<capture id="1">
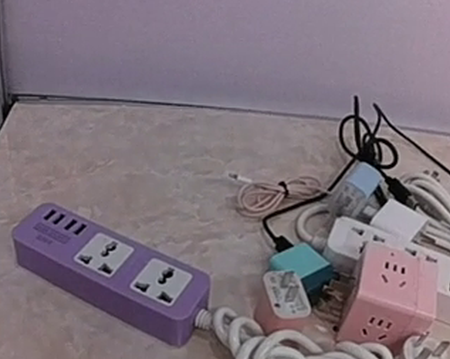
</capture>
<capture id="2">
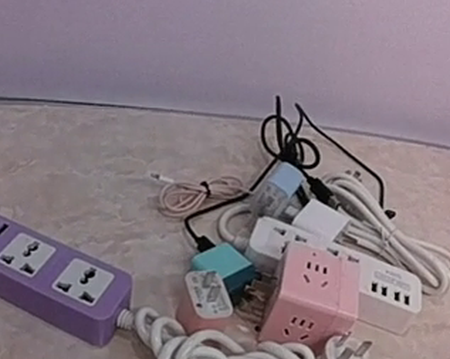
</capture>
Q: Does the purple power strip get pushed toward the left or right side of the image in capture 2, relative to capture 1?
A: left
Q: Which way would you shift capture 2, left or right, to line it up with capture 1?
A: right
